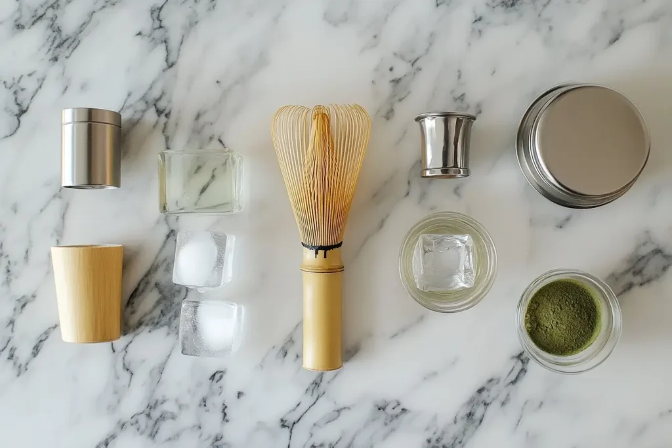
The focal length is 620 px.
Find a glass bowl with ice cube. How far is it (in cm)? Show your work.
Pixel: (447, 261)
Edges: (445, 311), (450, 212)
Size in pixels = sqrt((450 - 445)^2 + (311 - 212)^2) = 99 px
Physical size: about 5.3 cm
Distance from the camera = focal length * physical size / size in pixels = 620 * 5.3 / 99 = 33.2 cm
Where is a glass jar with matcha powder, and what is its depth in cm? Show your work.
Pixel: (568, 320)
Edges: (524, 292), (613, 348)
Size in pixels = sqrt((613 - 524)^2 + (348 - 292)^2) = 105 px
Physical size: about 5.4 cm
Distance from the camera = focal length * physical size / size in pixels = 620 * 5.4 / 105 = 31.9 cm
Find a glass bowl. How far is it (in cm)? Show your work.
Pixel: (599, 342)
Edges: (560, 372), (588, 275)
Size in pixels = sqrt((588 - 560)^2 + (372 - 275)^2) = 101 px
Physical size: about 5.2 cm
Distance from the camera = focal length * physical size / size in pixels = 620 * 5.2 / 101 = 31.9 cm
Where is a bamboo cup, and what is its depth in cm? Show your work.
Pixel: (88, 291)
Edges: (85, 246), (92, 342)
Size in pixels = sqrt((92 - 85)^2 + (342 - 246)^2) = 96 px
Physical size: about 5.1 cm
Distance from the camera = focal length * physical size / size in pixels = 620 * 5.1 / 96 = 32.9 cm
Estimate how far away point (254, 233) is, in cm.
34.5
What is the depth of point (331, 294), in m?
0.319
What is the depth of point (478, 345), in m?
0.339
